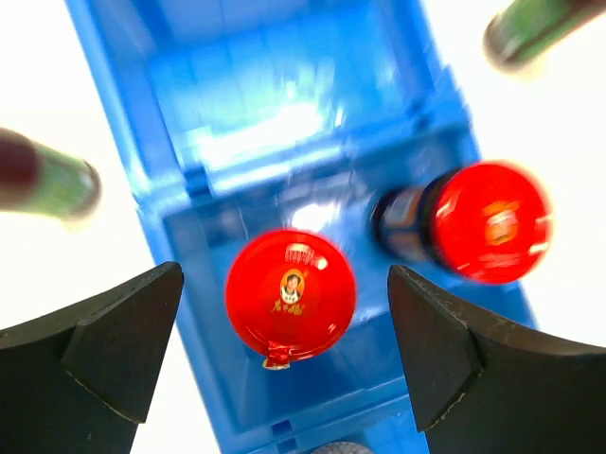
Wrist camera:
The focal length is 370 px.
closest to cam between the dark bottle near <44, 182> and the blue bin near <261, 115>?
the dark bottle
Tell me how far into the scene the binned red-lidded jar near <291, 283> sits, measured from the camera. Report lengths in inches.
approximately 7.3 in
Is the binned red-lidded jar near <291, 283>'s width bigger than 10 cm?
nope
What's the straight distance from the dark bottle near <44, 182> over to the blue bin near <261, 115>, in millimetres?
approximately 172 mm
